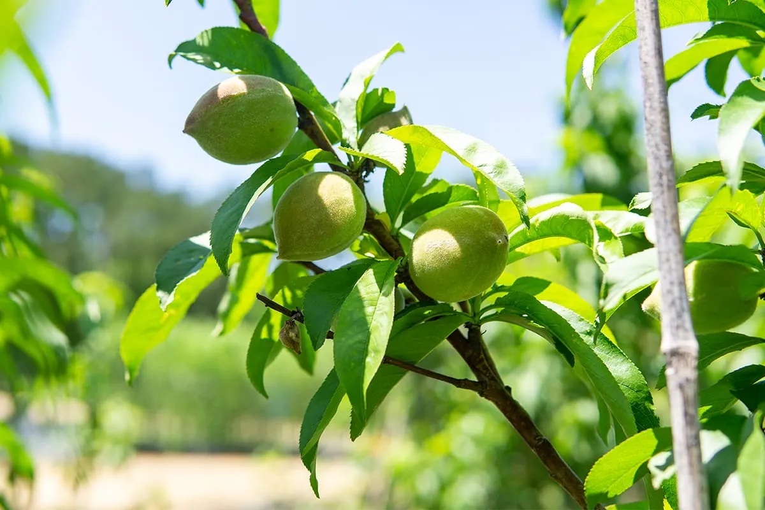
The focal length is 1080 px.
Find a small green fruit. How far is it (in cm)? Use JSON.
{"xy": [713, 296], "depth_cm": 39.9}
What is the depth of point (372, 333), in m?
0.383
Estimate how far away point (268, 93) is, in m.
0.439
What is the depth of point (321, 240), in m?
0.423
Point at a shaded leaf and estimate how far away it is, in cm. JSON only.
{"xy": [364, 331], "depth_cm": 38.4}
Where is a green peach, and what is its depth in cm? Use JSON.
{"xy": [243, 119], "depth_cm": 43.7}
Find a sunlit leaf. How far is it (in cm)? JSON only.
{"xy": [357, 92], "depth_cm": 48.0}
